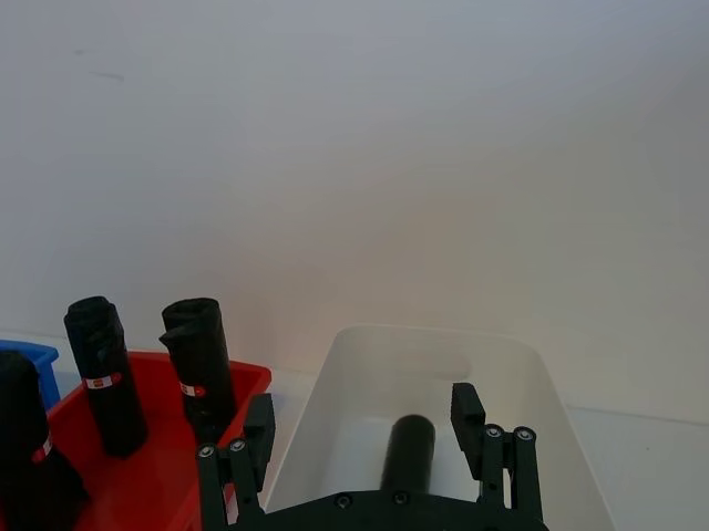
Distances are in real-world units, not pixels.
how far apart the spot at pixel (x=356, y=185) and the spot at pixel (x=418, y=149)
0.07 metres
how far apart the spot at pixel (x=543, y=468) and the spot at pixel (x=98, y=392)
0.39 metres
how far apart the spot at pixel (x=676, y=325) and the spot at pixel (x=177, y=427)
0.53 metres
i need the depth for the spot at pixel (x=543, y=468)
0.35 metres
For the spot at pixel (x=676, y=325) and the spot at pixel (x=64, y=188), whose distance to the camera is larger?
The spot at pixel (x=64, y=188)
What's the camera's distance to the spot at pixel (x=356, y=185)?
0.45 metres
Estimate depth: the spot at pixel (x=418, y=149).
0.42 metres
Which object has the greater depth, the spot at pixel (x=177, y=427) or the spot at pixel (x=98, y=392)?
The spot at pixel (x=177, y=427)
